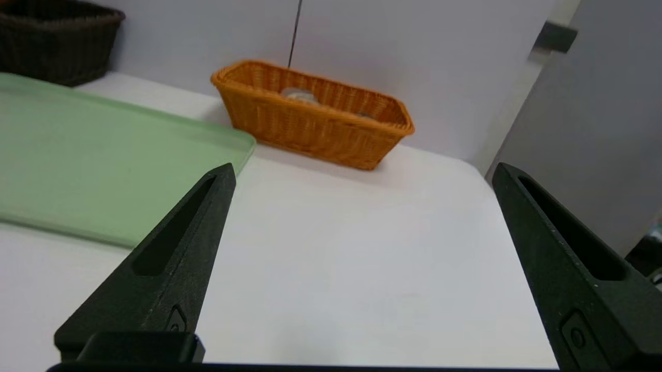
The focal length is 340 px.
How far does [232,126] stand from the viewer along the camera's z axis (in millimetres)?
550

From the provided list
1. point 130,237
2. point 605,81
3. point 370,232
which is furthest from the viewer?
point 605,81

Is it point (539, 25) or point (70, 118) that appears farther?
point (539, 25)

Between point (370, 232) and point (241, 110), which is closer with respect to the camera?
point (370, 232)

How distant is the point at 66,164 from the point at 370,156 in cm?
36.8

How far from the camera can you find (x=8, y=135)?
1.209 ft

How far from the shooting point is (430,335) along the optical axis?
0.28 metres

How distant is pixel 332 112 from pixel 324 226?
0.522ft

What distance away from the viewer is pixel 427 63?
603 mm

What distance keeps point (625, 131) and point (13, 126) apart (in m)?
1.09

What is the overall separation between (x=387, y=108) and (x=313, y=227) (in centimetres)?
33.1

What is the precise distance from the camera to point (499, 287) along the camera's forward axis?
0.36 m

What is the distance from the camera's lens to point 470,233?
43.9 centimetres

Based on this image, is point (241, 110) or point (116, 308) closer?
point (116, 308)

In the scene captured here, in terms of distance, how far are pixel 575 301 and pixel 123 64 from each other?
76.4cm

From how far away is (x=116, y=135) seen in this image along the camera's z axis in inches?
16.78

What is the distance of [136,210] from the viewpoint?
31.7 cm

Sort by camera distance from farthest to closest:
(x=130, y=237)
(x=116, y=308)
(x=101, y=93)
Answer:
(x=101, y=93), (x=130, y=237), (x=116, y=308)

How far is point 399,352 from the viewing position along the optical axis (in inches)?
10.09

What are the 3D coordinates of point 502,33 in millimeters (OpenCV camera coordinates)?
(292, -267, 575)

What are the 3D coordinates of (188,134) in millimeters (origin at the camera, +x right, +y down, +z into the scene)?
(-206, -76, 475)

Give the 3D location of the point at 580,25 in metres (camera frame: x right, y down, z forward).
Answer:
(0.481, -0.317, 0.646)

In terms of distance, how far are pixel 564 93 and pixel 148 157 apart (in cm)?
80.3
